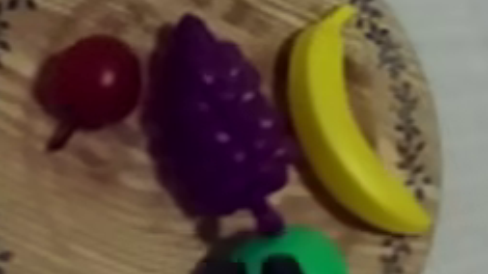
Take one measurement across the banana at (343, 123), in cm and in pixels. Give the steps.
Actual span ≈ 13.4 cm
Edges: (309, 28), (383, 231)
Span in pixels = √((383 − 309)² + (231 − 28)²) = 216 px
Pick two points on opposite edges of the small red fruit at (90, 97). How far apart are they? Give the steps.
Actual span ≈ 4.7 cm
Edges: (67, 48), (104, 126)
Span in pixels = √((104 − 67)² + (126 − 48)²) = 86 px
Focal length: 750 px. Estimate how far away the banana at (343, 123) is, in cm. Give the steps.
Distance from the camera = focal length × actual span ÷ span in pixels = 750 × 13.4 ÷ 216 = 46.5 cm
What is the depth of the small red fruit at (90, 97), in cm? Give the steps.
Distance from the camera = focal length × actual span ÷ span in pixels = 750 × 4.7 ÷ 86 = 41.0 cm
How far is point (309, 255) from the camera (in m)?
0.391
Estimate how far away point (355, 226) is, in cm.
47.1
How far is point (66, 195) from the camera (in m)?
0.414
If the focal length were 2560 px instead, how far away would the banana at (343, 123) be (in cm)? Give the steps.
Distance from the camera = focal length × actual span ÷ span in pixels = 2560 × 13.4 ÷ 216 = 158.8 cm
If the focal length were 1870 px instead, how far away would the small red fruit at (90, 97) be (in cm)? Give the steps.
Distance from the camera = focal length × actual span ÷ span in pixels = 1870 × 4.7 ÷ 86 = 102.2 cm
